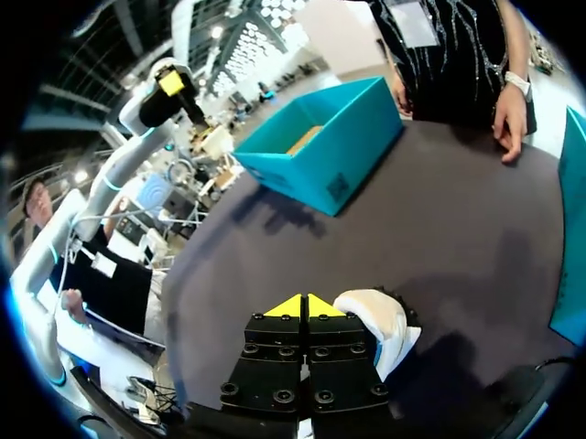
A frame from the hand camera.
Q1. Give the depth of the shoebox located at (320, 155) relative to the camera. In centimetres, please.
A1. roughly 27.9 centimeters

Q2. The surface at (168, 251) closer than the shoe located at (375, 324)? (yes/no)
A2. no

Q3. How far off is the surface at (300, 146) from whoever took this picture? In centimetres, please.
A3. roughly 59.8 centimeters

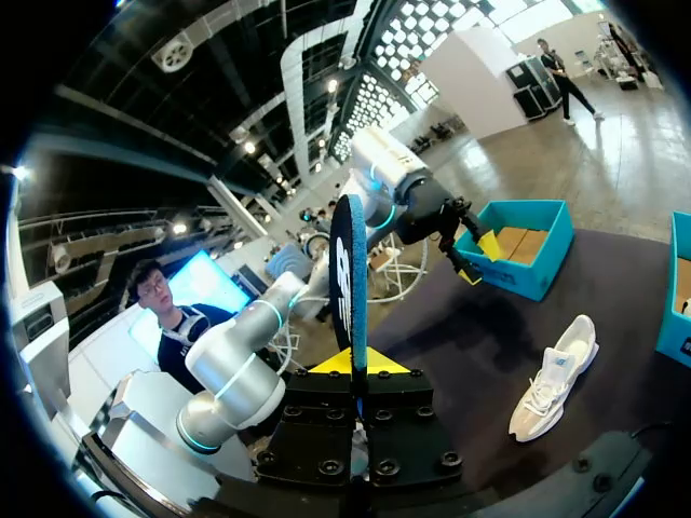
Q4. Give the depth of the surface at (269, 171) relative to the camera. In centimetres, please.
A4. roughly 742.5 centimeters

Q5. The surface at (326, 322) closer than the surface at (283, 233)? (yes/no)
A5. yes

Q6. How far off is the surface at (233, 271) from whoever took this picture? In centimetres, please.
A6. roughly 499.3 centimeters

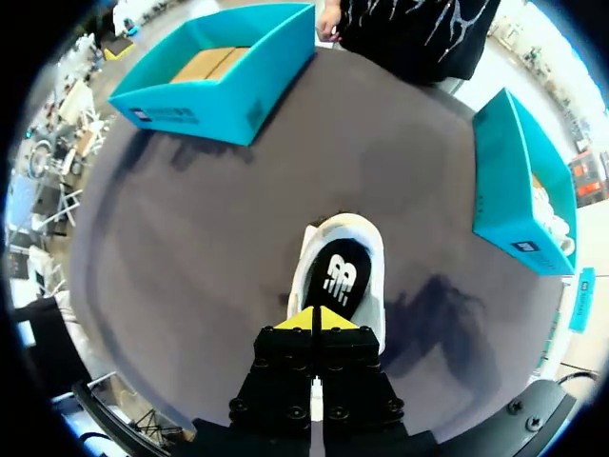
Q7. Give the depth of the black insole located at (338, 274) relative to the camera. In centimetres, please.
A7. roughly 20.0 centimeters

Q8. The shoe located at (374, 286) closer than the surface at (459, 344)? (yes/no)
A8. yes

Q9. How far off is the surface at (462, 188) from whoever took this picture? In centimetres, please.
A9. roughly 29.0 centimeters

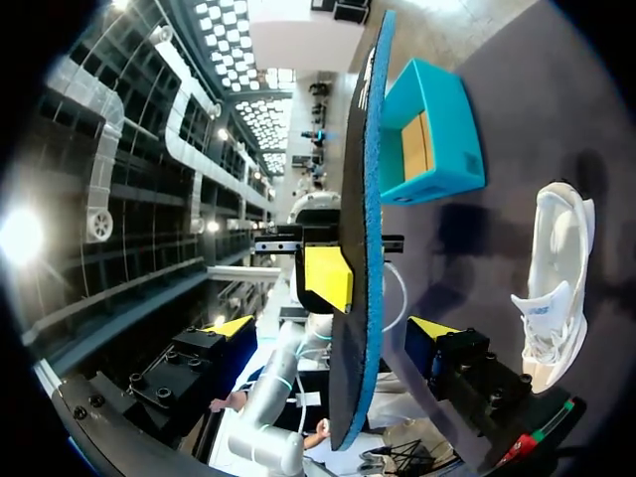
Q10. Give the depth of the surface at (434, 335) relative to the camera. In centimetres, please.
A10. roughly 7.9 centimeters

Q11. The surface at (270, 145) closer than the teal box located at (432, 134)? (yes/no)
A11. no

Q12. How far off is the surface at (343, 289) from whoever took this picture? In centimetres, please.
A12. roughly 9.1 centimeters

